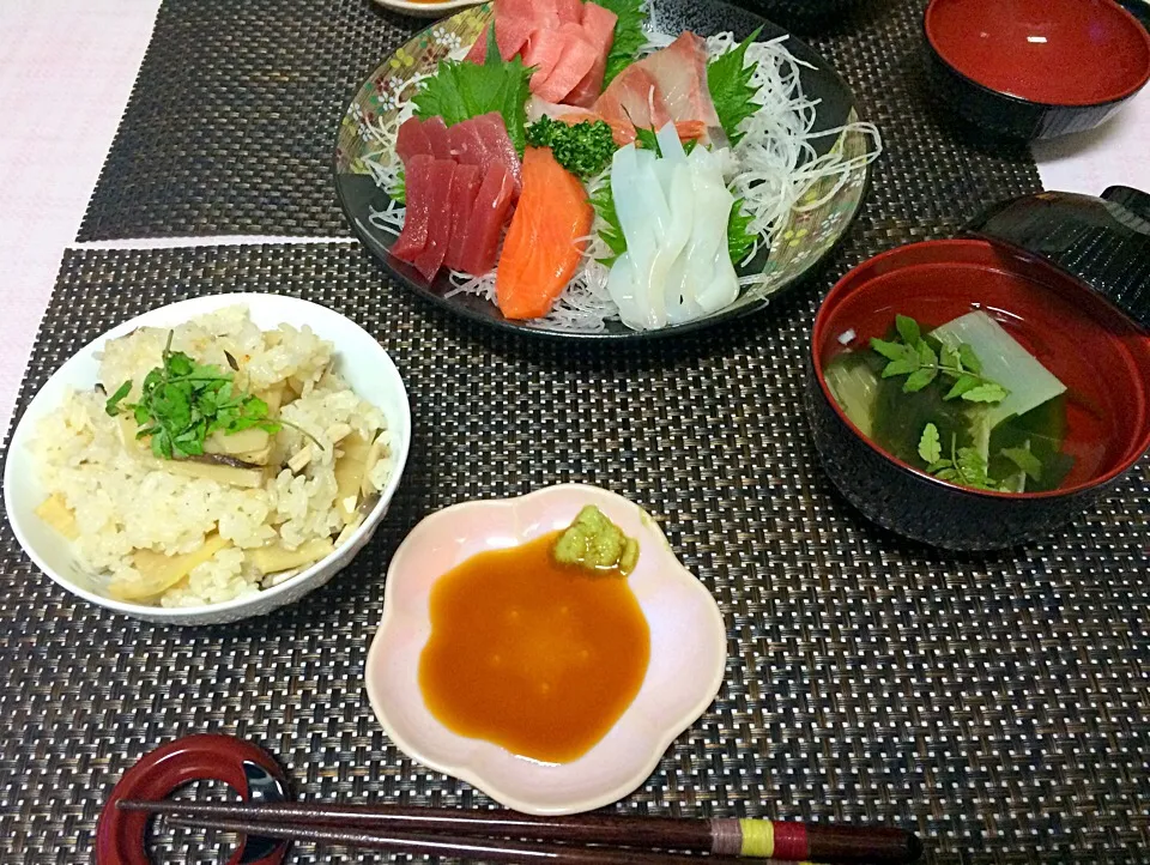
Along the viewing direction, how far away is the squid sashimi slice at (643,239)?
0.397 meters
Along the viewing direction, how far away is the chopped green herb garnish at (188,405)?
0.323 meters
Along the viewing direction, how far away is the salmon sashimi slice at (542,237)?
0.402 meters
